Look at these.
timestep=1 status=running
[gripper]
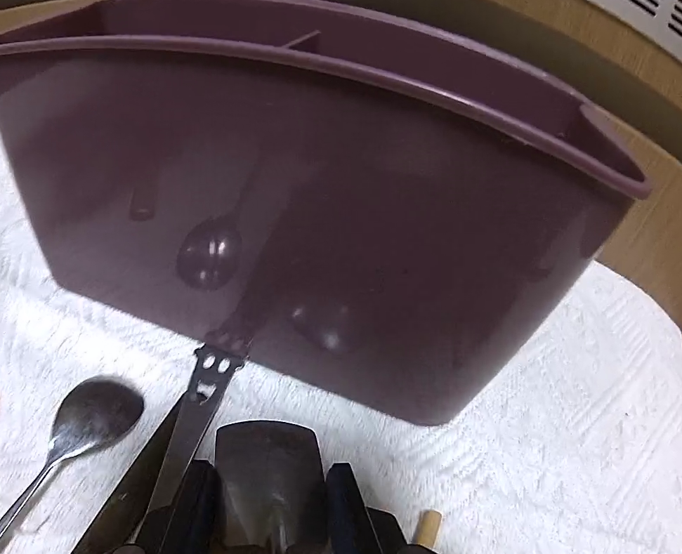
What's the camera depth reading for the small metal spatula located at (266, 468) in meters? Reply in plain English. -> Relative to the camera, the small metal spatula located at (266, 468) sits at a depth of 0.108 meters.
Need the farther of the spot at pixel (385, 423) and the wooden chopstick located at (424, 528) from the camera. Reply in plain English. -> Measured from the camera, the farther of the spot at pixel (385, 423) and the wooden chopstick located at (424, 528) is the spot at pixel (385, 423).
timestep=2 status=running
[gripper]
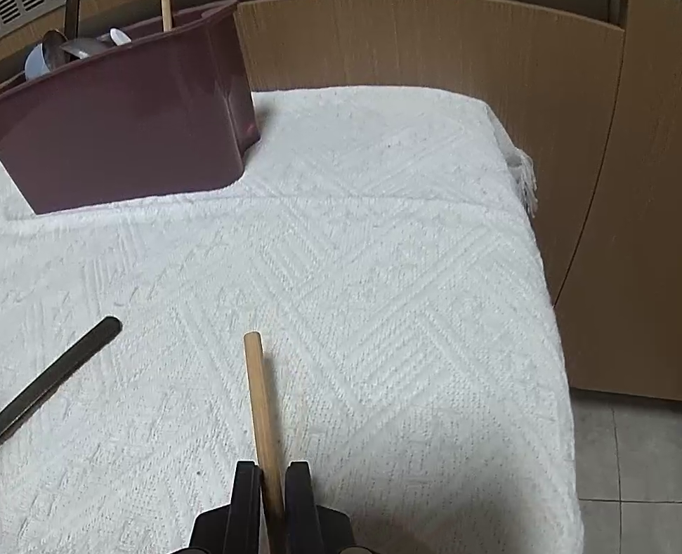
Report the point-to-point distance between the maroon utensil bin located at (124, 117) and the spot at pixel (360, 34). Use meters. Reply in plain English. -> As the crow flies, the maroon utensil bin located at (124, 117) to the spot at pixel (360, 34) is 0.206 meters.
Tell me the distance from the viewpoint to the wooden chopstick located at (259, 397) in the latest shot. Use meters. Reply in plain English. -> Looking through the camera, the wooden chopstick located at (259, 397) in the latest shot is about 0.144 meters away.
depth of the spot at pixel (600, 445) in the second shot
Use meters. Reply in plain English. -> The depth of the spot at pixel (600, 445) in the second shot is 0.639 meters.
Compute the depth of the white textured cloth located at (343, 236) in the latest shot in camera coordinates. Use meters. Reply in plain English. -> The distance between the lens and the white textured cloth located at (343, 236) in the latest shot is 0.212 meters.
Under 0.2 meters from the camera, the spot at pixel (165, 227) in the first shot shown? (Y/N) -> Y
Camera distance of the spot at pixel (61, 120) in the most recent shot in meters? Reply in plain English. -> The estimated depth of the spot at pixel (61, 120) in the most recent shot from the camera is 0.219 meters.
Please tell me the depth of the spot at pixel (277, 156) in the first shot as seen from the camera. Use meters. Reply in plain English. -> The z-distance from the camera to the spot at pixel (277, 156) in the first shot is 0.090 meters.
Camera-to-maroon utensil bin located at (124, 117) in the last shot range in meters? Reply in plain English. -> The maroon utensil bin located at (124, 117) in the last shot sits 0.220 meters from the camera.
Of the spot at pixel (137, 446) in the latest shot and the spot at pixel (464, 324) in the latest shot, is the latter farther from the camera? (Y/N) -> Y
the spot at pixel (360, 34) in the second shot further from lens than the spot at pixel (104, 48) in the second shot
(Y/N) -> Y
